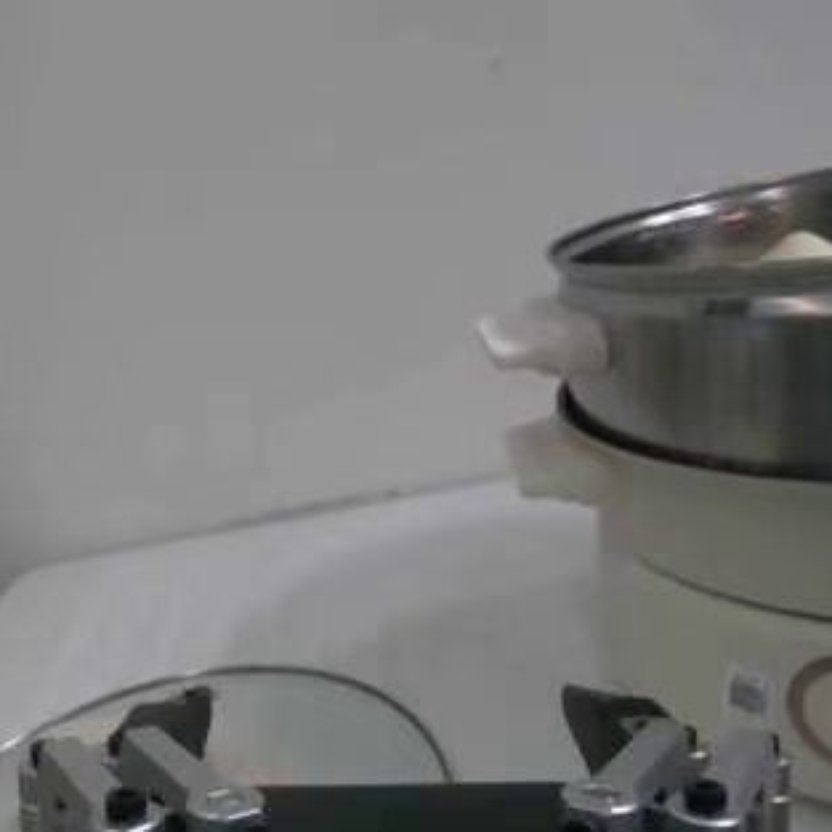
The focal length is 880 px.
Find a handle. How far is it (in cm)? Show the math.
Location: (543, 338)
Endpoints: (479, 336), (604, 336)
Size in the image = 604 - 479 = 125 px
Real size ≈ 5.3 cm
Distance = focal length · real size / size in the image = 880 · 5.3 / 125 = 37.3 cm
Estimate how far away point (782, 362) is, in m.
0.280
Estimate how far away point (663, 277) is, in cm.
30.4
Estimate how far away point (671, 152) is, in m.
0.667
